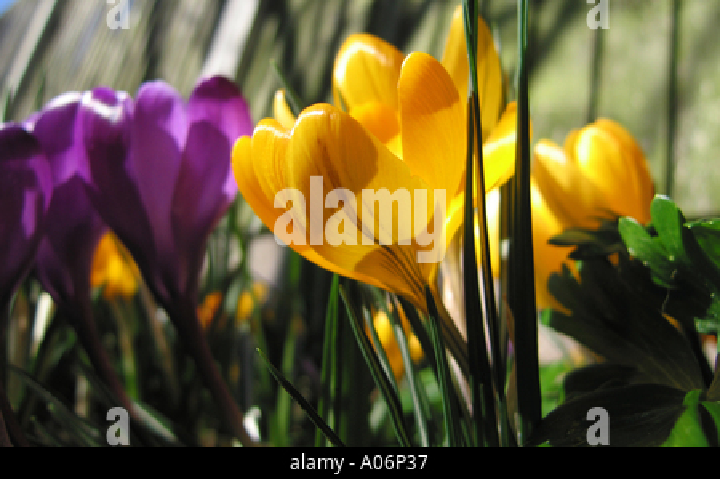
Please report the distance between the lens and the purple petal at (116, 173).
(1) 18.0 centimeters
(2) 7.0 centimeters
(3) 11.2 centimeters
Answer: (3) 11.2 centimeters
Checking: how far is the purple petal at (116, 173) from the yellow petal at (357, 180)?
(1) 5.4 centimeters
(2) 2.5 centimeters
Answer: (1) 5.4 centimeters
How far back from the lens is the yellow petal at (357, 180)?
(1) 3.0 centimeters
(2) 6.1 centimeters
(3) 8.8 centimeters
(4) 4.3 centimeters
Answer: (3) 8.8 centimeters
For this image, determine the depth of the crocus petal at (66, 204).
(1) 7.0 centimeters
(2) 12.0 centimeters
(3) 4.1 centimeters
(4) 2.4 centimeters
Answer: (2) 12.0 centimeters
